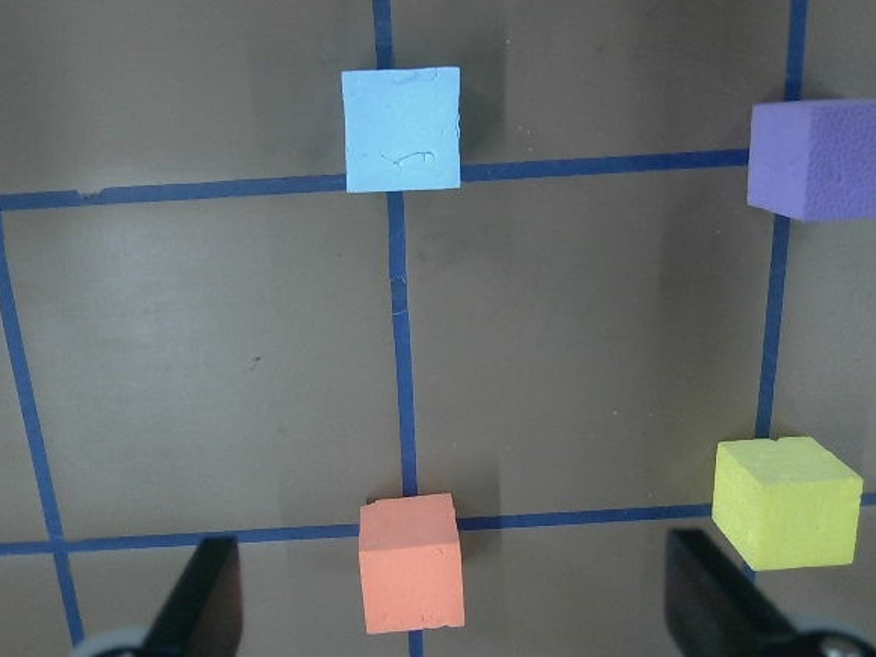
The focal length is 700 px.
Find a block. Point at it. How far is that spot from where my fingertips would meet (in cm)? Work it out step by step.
Where the fingertips would meet: pixel (448, 547), depth ≈ 16.0 cm
Block: pixel (412, 580), depth ≈ 42.5 cm
Forward = object depth - fingertip depth = 42.5 - 16.0 = 26.5 cm
Right of the fingertips ≈ -0.2 cm
Down from the fingertips ≈ 11.5 cm
Straight-line distance = √(forward² + right² + down²) = √(26.5² + (-0.2)² + 11.5²) = 28.9 cm
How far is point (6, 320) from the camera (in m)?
0.442
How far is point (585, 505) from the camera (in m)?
0.479
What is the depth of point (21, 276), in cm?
43.5
